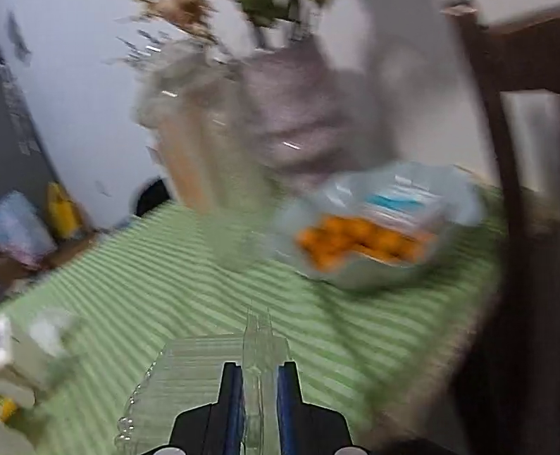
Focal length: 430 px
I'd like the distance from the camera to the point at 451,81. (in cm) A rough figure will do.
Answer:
around 48 centimeters
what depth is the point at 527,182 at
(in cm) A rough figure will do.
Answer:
around 46 centimeters
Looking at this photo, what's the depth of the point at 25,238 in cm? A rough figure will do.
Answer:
around 250 centimeters
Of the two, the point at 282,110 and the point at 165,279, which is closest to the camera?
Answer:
the point at 282,110
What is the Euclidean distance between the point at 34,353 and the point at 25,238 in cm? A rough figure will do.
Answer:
around 250 centimeters
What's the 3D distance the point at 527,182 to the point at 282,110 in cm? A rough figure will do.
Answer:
around 31 centimeters
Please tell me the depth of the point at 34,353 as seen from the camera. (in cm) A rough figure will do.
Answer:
around 43 centimeters
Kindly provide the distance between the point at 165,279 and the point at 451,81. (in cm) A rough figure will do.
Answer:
around 46 centimeters
